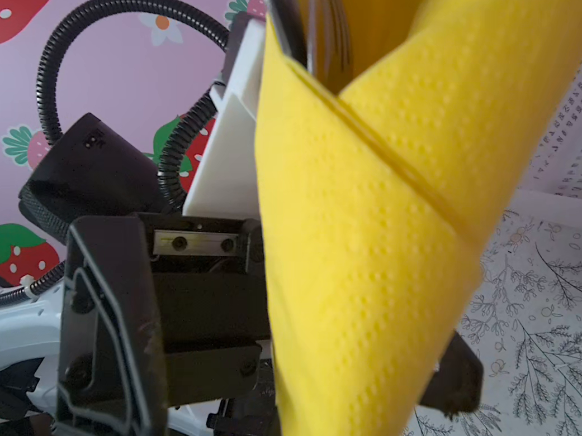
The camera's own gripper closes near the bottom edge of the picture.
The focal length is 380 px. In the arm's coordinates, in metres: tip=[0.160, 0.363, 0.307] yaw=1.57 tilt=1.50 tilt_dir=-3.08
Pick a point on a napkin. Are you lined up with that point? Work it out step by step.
Napkin: pixel (368, 244)
Spot straight below the gripper: below the picture
Offset right in the picture: about 0.047 m
Offset up in the picture: about -0.008 m, after correcting for the viewing angle (in raw pixels, the point is above the landing spot)
Picture right, in the arm's axes = (cos(yaw), sin(yaw)) = (cos(1.57), sin(1.57)) = (0.001, 1.000)
Picture up, in the arm's axes = (-sin(yaw), cos(yaw)) = (-1.000, 0.001)
Move = offset right * picture right + offset up * picture up = 0.047 * (0.001, 1.000) + (-0.008) * (-1.000, 0.001) = (0.008, 0.047) m
New position = tip + move = (0.160, 0.363) + (0.008, 0.047) = (0.168, 0.410) m
Length of the move = sqrt(0.008^2 + 0.047^2) = 0.048 m
Lined up (within 0.02 m)? 0.048 >= 0.02, so no
